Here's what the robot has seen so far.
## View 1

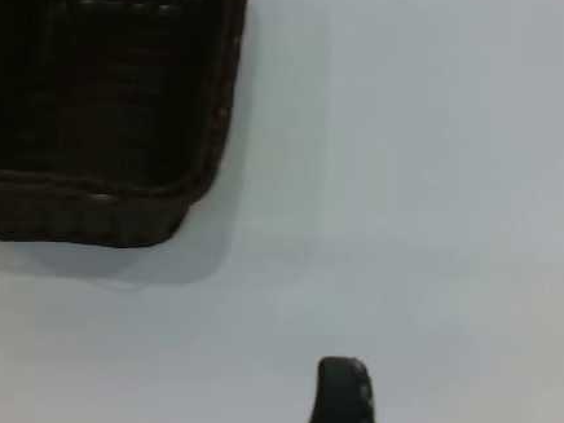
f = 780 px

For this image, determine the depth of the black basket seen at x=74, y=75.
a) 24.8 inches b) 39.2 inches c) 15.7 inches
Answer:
a) 24.8 inches
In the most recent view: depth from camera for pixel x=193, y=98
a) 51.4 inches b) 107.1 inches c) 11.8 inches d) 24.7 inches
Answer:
d) 24.7 inches
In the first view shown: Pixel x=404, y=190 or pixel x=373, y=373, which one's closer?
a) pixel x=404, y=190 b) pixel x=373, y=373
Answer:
b) pixel x=373, y=373
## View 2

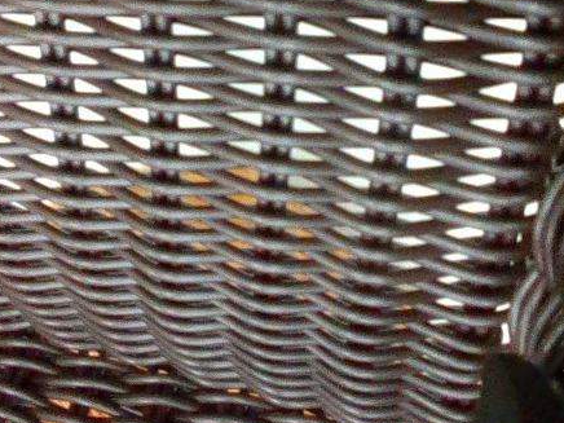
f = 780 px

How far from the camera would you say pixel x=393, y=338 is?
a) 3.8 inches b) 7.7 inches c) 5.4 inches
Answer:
b) 7.7 inches
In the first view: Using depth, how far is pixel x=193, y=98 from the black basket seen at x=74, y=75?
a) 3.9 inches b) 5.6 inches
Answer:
a) 3.9 inches
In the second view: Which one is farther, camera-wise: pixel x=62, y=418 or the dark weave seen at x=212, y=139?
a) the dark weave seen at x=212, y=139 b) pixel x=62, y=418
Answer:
b) pixel x=62, y=418
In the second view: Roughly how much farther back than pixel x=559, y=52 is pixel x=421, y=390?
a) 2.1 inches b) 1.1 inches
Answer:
a) 2.1 inches
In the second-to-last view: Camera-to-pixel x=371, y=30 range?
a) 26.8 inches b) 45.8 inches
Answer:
a) 26.8 inches
